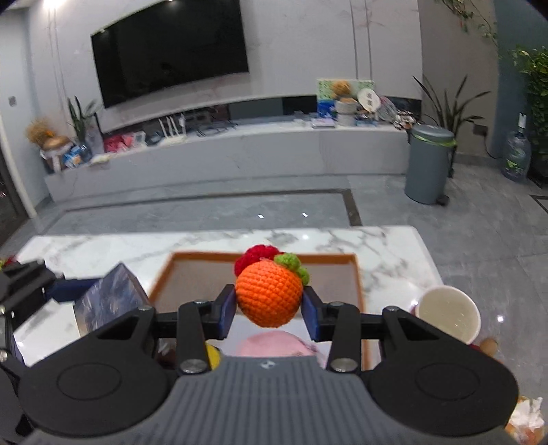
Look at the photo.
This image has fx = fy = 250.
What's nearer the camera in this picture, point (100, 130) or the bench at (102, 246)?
the bench at (102, 246)

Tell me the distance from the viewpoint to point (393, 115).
140.8 centimetres

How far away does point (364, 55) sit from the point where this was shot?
127.5 centimetres

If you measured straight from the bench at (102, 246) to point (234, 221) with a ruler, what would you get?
77.9 centimetres

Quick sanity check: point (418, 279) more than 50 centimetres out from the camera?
no

